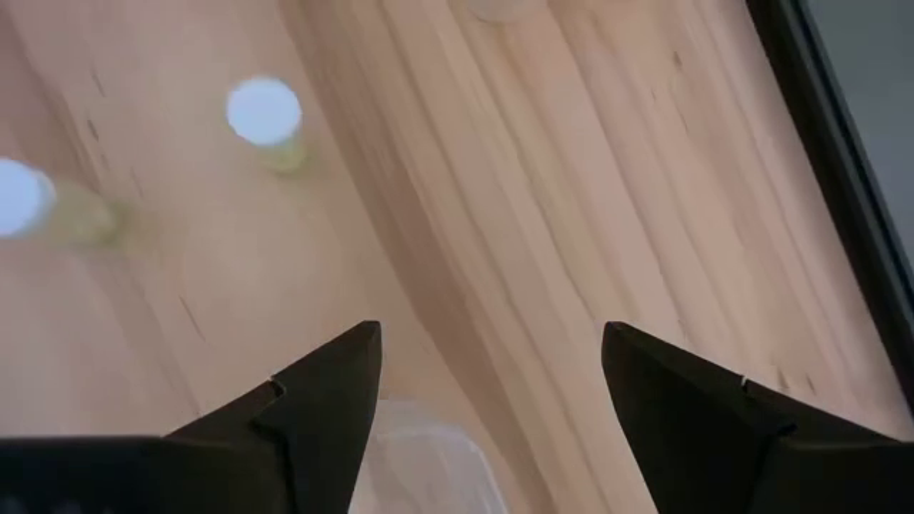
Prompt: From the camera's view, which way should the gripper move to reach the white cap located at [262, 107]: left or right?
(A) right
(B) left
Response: B

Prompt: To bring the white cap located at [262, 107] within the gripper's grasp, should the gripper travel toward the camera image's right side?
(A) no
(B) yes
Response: A

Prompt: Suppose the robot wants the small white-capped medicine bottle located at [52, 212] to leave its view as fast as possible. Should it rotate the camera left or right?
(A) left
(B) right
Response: B

